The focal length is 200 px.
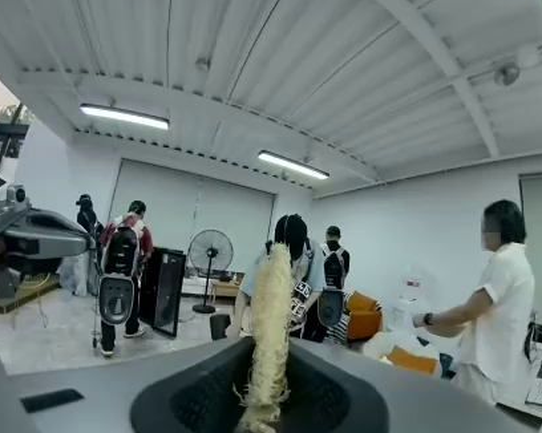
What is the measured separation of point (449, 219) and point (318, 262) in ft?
7.30

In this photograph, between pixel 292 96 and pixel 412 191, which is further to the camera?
pixel 412 191

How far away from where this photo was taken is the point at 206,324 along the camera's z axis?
2641 mm

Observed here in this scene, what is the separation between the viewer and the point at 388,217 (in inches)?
121.63

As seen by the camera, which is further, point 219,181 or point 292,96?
point 219,181

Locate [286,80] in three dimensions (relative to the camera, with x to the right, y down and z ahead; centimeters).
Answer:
(14.9, -136.4, 183.3)

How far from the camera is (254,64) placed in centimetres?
168.3

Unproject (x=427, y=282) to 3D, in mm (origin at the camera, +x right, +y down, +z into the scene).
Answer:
(2066, 812, 2144)

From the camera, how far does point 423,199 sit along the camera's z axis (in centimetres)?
257.7

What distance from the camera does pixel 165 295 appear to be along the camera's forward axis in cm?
219.4

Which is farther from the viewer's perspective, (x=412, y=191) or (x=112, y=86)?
(x=412, y=191)

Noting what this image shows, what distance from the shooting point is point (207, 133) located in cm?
313.7

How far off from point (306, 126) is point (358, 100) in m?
0.80

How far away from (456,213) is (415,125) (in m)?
1.26

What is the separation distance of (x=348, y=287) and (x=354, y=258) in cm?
56.6

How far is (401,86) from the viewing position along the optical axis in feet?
5.05

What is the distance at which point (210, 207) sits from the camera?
4.36 m

